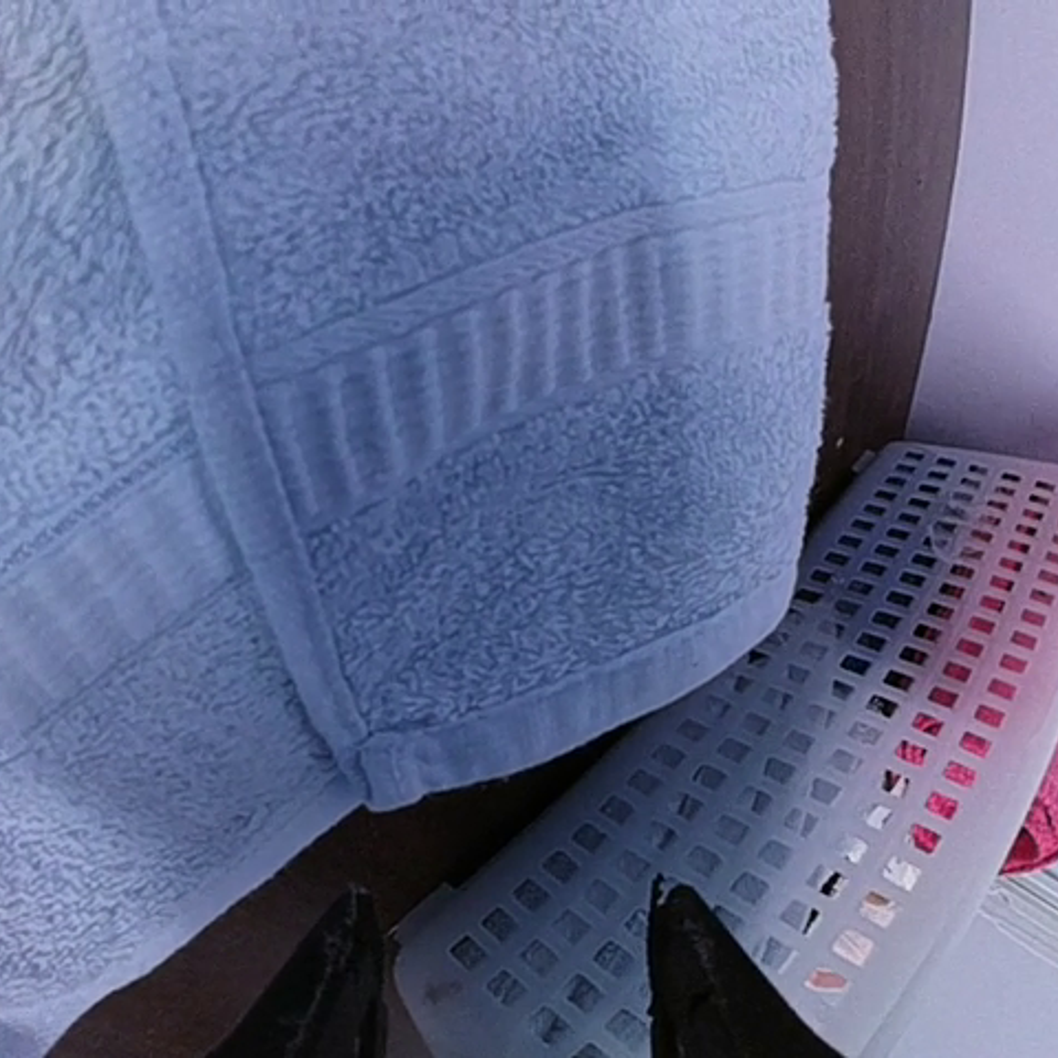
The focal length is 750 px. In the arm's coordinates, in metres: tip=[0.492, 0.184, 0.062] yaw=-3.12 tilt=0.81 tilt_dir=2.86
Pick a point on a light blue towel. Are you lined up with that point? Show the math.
Light blue towel: pixel (307, 391)
Where the gripper would land if it went straight down: (348, 769)
Offset right in the image ≈ 0.007 m (as if seen from straight overhead; perspective puts the point's pixel left of the landing spot)
Offset up in the image ≈ 0.063 m
Image right, in the arm's axes = (cos(yaw), sin(yaw)) = (cos(-3.12), sin(-3.12)) = (-1.000, -0.022)
Image up, in the arm's axes = (-sin(yaw), cos(yaw)) = (0.022, -1.000)
Move = offset right * image right + offset up * image up = 0.007 * (-1.000, -0.022) + 0.063 * (0.022, -1.000) = (-0.006, -0.063) m
New position = tip + move = (0.492, 0.184) + (-0.006, -0.063) = (0.486, 0.121) m
Length of the move = sqrt((-0.006)^2 + (-0.063)^2) = 0.063 m
Lined up (within 0.02 m)? 0.063 >= 0.02, so no
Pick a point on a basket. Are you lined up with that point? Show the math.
Basket: pixel (840, 787)
Where the gripper would land if it went straight down: (348, 769)
Offset right in the image ≈ 0.092 m
Offset up in the image ≈ -0.052 m
Image right, in the arm's axes = (cos(yaw), sin(yaw)) = (cos(-3.12), sin(-3.12)) = (-1.000, -0.022)
Image up, in the arm's axes = (-sin(yaw), cos(yaw)) = (0.022, -1.000)
Move = offset right * image right + offset up * image up = 0.092 * (-1.000, -0.022) + (-0.052) * (0.022, -1.000) = (-0.093, 0.050) m
New position = tip + move = (0.492, 0.184) + (-0.093, 0.050) = (0.399, 0.234) m
Length of the move = sqrt((-0.093)^2 + 0.050^2) = 0.106 m
Lined up (within 0.02 m)? 0.106 >= 0.02, so no
